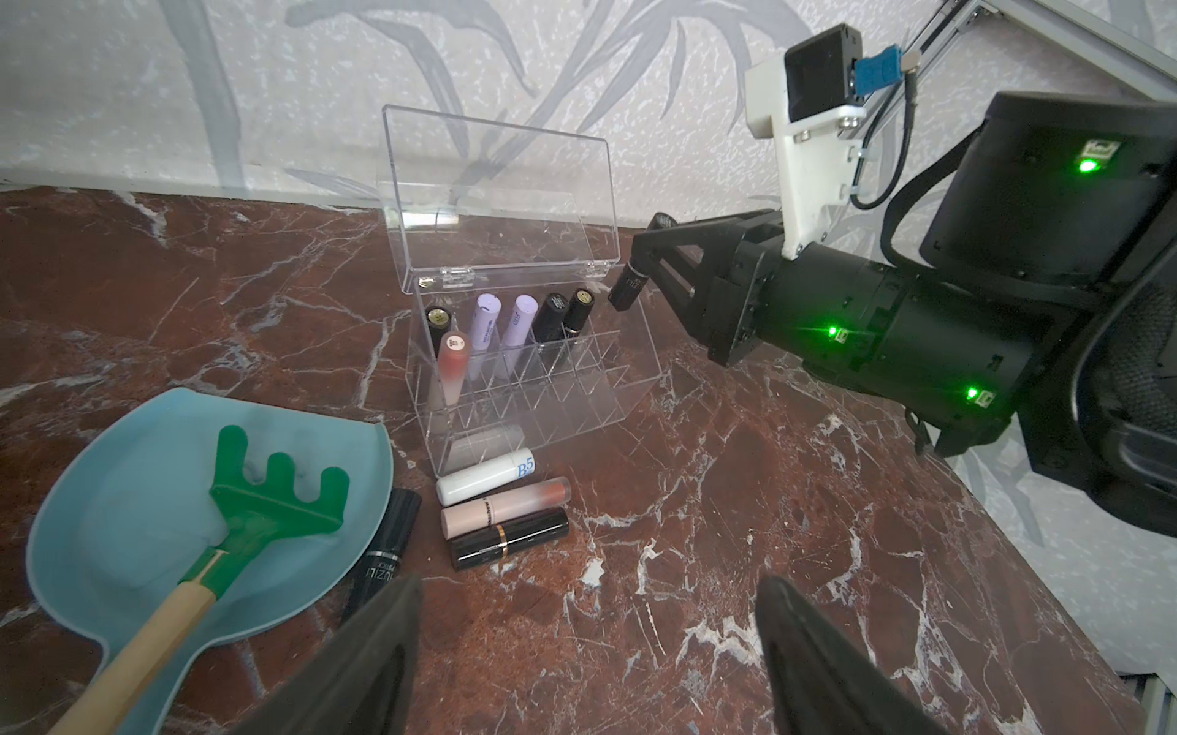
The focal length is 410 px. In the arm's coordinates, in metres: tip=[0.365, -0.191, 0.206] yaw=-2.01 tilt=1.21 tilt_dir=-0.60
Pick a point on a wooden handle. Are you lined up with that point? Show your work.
Wooden handle: at (152, 646)
Where the gripper would land if it went straight down: (454, 686)
Error right in the image ≈ -0.130 m
Error up in the image ≈ 0.005 m
Image right, in the arm's axes = (cos(yaw), sin(yaw)) = (cos(-2.01), sin(-2.01)) = (-0.425, -0.905)
Image up, in the arm's axes = (-sin(yaw), cos(yaw)) = (0.905, -0.425)
Move = error right × image right + error up × image up = -0.130 × (-0.425, -0.905) + 0.005 × (0.905, -0.425) = (0.060, 0.116) m
Goal = tip + move = (0.365, -0.191) + (0.060, 0.116) = (0.425, -0.075) m
Distance to move = √(0.060² + 0.116²) = 0.131 m
Lined up (within 0.02 m)? 0.131 ≥ 0.02, so no
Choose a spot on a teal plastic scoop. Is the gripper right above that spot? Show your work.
Teal plastic scoop: at (116, 471)
Where the gripper would land if it went straight down: (454, 686)
Error right in the image ≈ -0.199 m
Error up in the image ≈ 0.083 m
Image right, in the arm's axes = (cos(yaw), sin(yaw)) = (cos(-2.01), sin(-2.01)) = (-0.425, -0.905)
Image up, in the arm's axes = (-sin(yaw), cos(yaw)) = (0.905, -0.425)
Move = error right × image right + error up × image up = -0.199 × (-0.425, -0.905) + 0.083 × (0.905, -0.425) = (0.160, 0.145) m
Goal = tip + move = (0.365, -0.191) + (0.160, 0.145) = (0.525, -0.046) m
Distance to move = √(0.160² + 0.145²) = 0.216 m
Lined up (within 0.02 m)? 0.216 ≥ 0.02, so no
